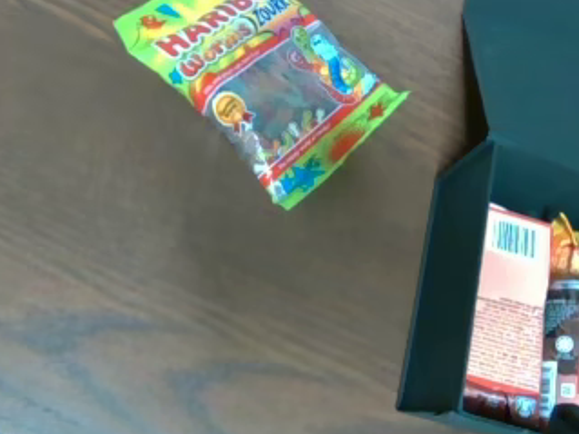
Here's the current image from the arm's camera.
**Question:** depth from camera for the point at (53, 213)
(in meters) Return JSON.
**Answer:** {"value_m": 0.39}

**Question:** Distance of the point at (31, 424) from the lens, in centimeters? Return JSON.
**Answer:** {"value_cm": 35}

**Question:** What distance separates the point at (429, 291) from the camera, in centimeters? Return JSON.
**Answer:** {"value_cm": 42}

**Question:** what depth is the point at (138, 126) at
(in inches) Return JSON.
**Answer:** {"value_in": 17}

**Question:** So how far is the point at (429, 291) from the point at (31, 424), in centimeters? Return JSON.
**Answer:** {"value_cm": 28}

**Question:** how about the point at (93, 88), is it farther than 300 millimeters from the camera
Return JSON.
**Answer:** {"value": true}

